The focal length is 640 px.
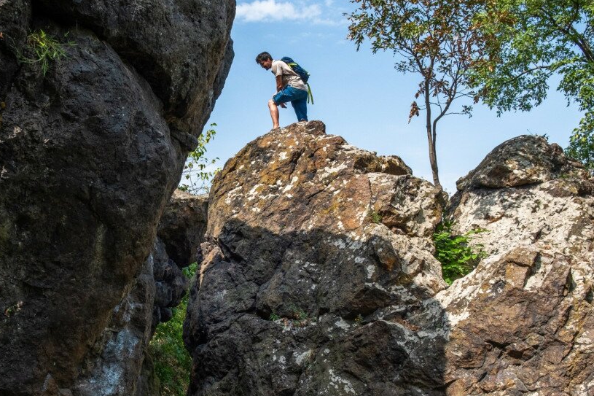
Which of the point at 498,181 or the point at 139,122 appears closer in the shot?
the point at 139,122

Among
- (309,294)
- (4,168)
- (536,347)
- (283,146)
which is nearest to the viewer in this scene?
(4,168)

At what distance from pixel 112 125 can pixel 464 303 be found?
4608 millimetres

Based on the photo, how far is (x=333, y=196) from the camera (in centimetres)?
983

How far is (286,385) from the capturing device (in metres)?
8.07

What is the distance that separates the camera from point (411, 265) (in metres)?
8.59

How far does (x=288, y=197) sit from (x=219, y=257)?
1487 mm

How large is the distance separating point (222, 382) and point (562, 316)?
4.51 meters

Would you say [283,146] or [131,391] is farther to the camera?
[283,146]

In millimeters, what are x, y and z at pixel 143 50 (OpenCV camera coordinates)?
(-1727, -1653, 7249)

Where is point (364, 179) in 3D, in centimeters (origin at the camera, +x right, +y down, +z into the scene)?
(102, -29, 978)

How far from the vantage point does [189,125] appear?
8.60 metres

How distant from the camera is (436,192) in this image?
9777 mm

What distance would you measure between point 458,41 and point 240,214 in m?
8.20

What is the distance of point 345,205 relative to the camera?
9.58 metres

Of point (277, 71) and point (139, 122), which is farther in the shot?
point (277, 71)

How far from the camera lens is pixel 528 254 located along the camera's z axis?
7.74 meters

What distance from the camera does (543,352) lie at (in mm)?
7203

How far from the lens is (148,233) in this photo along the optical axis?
7.11m

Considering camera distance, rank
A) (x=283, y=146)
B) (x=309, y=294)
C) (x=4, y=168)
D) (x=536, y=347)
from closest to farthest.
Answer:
(x=4, y=168), (x=536, y=347), (x=309, y=294), (x=283, y=146)

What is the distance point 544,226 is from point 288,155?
13.7ft

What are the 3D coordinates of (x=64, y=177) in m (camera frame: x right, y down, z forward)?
(-2.29, -0.20, 6.37)

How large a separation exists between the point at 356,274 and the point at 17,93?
4.66m
